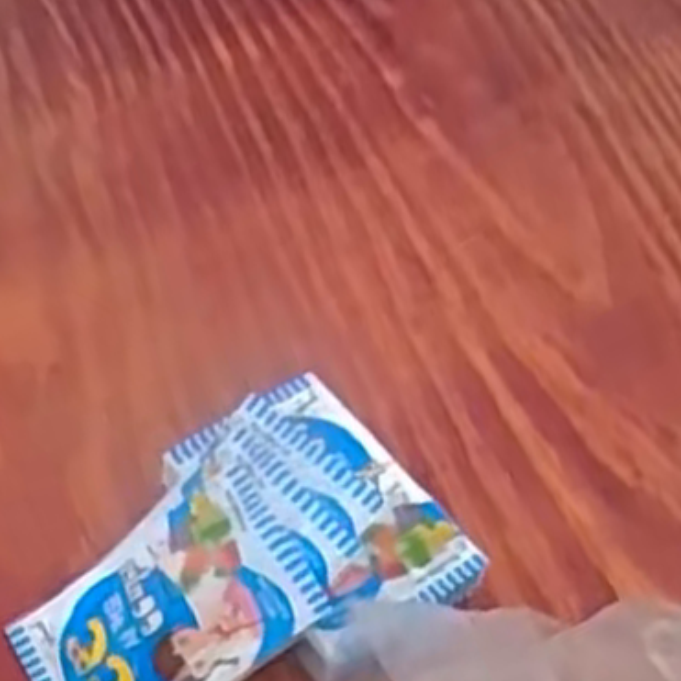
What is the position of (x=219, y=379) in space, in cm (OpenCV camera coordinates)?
(-5.0, 1.6, 54.2)

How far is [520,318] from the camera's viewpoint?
56.9 centimetres

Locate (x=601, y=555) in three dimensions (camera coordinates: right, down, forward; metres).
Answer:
(0.097, 0.081, 0.502)

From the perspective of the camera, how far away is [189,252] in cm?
58.3

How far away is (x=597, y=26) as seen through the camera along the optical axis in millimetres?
690

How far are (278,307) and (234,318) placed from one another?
0.019m

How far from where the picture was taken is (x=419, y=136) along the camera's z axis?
0.640m

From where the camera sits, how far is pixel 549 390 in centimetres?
54.4

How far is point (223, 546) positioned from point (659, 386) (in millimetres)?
210

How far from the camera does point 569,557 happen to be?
0.500m

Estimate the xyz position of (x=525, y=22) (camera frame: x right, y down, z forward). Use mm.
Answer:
(89, -154, 689)

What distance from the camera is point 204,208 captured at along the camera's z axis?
1.963ft

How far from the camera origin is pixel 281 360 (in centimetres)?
54.8

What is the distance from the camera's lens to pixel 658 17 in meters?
0.695

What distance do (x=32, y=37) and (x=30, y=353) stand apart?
0.623 ft

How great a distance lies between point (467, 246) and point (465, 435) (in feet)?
0.337
